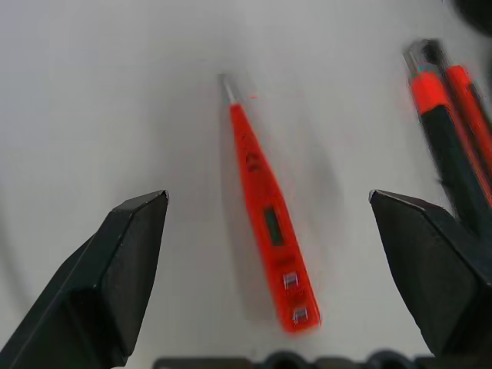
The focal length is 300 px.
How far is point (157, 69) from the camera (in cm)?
15.1
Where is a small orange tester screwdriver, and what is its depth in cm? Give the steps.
Pixel: (290, 290)
Edges: (223, 75), (303, 329)
Span in pixels = √((303 - 223)² + (329 - 75)²) = 266 px
Actual span ≈ 12.6 cm
Depth = focal length · actual span / span in pixels = 300 · 12.6 / 266 = 14.2 cm
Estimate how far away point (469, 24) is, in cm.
17.5
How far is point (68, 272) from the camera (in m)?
0.061
